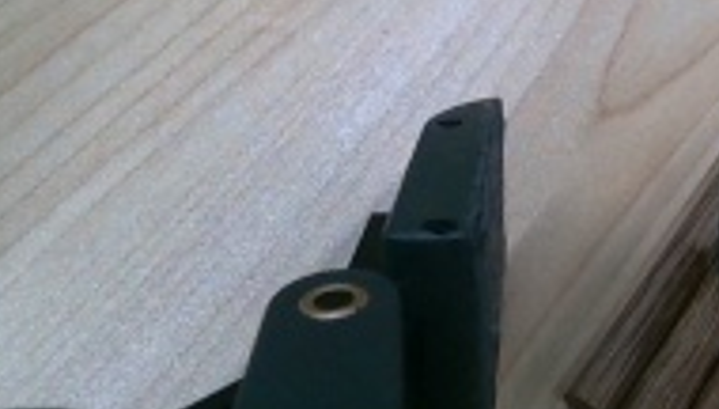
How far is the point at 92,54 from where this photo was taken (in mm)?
137

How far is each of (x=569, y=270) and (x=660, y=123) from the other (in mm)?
29

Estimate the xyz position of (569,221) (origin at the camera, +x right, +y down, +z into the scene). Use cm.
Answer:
(3.0, 0.3, 11.7)

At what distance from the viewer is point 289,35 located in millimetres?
135

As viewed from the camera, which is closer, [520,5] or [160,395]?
[160,395]

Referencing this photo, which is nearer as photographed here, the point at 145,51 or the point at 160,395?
the point at 160,395

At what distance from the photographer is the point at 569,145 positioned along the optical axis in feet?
0.401

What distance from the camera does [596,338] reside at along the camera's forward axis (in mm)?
109

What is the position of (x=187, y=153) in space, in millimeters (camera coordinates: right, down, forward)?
(-24, -8, 128)

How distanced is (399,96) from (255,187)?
0.083 feet

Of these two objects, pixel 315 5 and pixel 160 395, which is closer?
pixel 160 395

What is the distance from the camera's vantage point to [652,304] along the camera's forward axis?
0.108 m

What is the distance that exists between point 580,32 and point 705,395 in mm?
61

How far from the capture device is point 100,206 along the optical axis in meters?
0.125

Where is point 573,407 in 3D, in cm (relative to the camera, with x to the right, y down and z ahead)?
(2.8, 2.6, 10.5)

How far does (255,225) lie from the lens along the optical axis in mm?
122

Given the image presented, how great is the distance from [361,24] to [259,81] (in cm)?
1.9

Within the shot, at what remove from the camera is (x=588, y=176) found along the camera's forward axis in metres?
0.120

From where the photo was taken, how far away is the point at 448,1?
136 mm

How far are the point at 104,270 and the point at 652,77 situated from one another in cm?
8.5

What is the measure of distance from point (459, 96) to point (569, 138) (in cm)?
1.8
